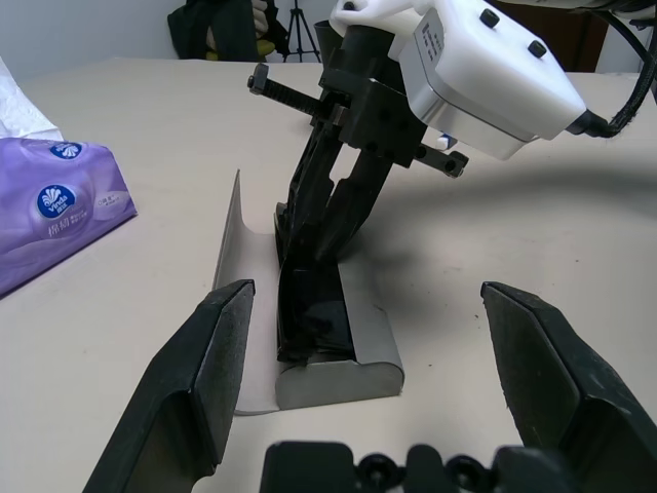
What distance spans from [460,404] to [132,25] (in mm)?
1856

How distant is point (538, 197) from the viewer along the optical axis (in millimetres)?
319

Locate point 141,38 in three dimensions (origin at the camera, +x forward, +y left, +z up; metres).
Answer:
(1.588, 0.751, 0.853)

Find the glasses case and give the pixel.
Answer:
[339, 361]

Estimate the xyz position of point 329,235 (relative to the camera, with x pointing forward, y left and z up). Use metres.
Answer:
(0.222, 0.000, 0.009)

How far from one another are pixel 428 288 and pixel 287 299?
8.8cm

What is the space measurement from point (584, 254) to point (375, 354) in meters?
0.169

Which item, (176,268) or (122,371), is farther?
(176,268)

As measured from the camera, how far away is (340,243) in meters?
0.224

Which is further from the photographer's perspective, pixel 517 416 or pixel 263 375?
pixel 263 375

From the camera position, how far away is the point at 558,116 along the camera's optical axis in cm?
11.6

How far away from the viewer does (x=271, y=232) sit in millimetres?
310

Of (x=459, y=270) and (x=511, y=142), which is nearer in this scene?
(x=511, y=142)

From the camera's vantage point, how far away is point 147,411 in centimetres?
6.8

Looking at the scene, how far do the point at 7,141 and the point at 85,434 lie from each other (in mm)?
222

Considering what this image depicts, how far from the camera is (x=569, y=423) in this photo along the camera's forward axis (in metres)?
0.075

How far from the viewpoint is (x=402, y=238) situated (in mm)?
288

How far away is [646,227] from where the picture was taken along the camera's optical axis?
27.5 cm
